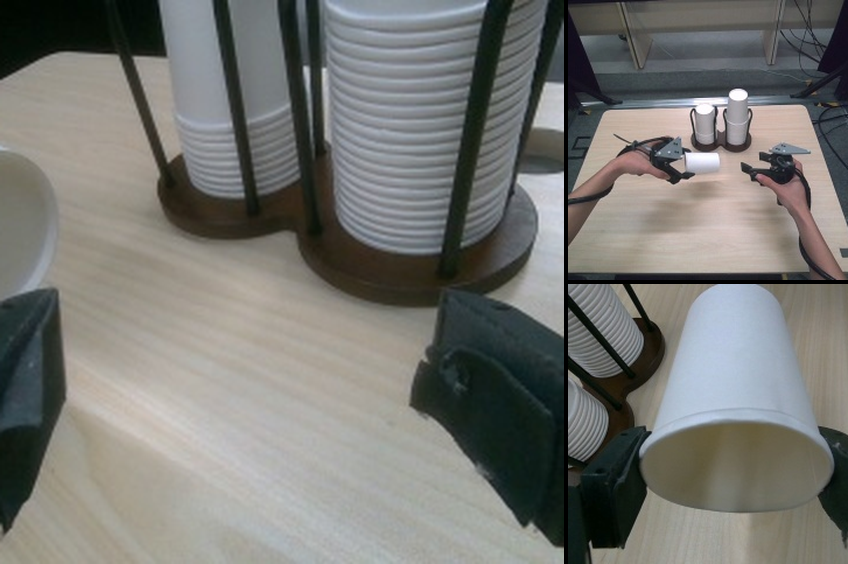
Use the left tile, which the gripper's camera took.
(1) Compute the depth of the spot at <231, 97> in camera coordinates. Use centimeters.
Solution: Around 23.1cm.
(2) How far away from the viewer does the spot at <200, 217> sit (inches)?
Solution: Estimated at 11.0in.
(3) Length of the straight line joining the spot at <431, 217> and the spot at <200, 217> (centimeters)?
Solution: Approximately 12.0cm.
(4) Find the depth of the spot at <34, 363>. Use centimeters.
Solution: I'd estimate 7.5cm.
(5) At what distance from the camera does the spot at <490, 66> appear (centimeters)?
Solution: Roughly 16.4cm.
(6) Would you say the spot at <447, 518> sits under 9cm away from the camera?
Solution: No.
